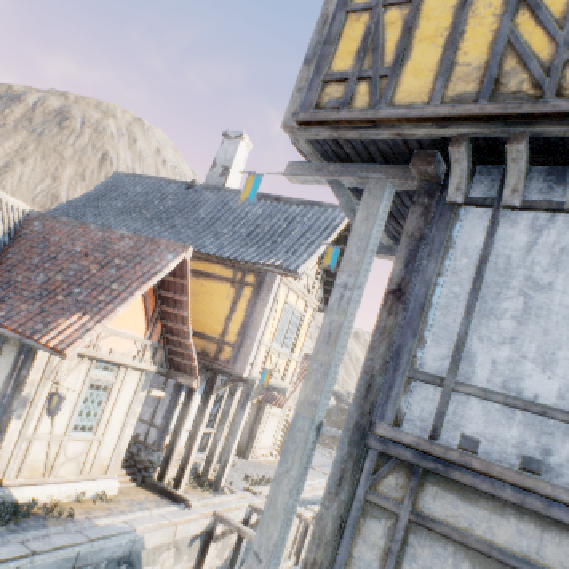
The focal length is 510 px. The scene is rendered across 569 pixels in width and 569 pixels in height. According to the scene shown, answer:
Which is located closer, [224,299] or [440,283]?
[440,283]

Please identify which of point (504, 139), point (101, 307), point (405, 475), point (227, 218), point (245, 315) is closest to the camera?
point (405, 475)

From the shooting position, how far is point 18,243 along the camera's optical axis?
12.4m

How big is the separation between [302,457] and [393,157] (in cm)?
348

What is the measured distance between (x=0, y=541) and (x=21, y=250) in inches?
267

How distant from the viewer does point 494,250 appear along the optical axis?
500 centimetres

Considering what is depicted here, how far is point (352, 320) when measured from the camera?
19.3 ft

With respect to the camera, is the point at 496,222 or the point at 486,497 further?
the point at 496,222

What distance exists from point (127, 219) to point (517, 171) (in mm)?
14391

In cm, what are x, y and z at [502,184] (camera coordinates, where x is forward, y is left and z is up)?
(513, -206, 95)

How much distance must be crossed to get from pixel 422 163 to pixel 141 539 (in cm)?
981

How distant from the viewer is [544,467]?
4245 millimetres

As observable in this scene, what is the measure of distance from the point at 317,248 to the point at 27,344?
8.33 m

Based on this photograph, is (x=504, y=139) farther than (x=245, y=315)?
No

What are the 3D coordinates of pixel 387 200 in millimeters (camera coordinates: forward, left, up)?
(6111, -1173, 967)

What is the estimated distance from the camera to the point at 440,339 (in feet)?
16.3

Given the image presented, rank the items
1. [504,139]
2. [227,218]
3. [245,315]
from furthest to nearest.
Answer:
[227,218], [245,315], [504,139]

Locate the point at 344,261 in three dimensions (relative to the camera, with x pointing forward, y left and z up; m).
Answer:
(5.96, -0.66, 0.26)

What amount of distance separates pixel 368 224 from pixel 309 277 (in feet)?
34.8

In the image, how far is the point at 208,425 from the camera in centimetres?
1721

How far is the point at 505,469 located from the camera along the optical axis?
4.32m

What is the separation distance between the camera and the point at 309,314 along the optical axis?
57.5 ft

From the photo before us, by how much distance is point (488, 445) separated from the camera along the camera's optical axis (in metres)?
4.48
